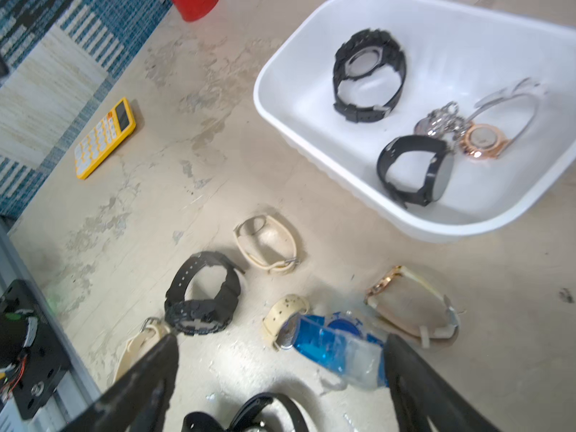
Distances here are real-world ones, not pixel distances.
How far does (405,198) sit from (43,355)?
465mm

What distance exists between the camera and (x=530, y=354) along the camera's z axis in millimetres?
171

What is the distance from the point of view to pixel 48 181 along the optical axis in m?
0.459

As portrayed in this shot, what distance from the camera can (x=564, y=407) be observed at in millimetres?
158

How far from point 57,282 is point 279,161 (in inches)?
14.68

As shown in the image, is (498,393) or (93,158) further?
(93,158)

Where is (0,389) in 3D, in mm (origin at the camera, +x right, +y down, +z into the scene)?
(-360, 203, 295)

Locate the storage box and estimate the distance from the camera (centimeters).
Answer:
(482,224), 14.5 centimeters

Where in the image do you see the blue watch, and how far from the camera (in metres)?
[337, 340], 0.142 metres

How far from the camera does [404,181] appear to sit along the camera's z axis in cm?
23.6

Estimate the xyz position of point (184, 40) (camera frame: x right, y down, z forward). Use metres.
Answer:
(-0.202, -0.320, 0.465)

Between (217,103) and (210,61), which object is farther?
(210,61)

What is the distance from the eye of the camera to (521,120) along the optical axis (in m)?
0.207

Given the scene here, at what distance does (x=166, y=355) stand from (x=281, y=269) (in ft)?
0.480

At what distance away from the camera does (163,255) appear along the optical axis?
0.999 ft

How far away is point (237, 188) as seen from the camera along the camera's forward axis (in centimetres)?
30.2

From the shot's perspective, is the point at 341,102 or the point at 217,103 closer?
the point at 341,102

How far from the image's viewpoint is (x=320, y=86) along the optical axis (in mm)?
312

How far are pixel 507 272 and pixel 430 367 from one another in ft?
0.545
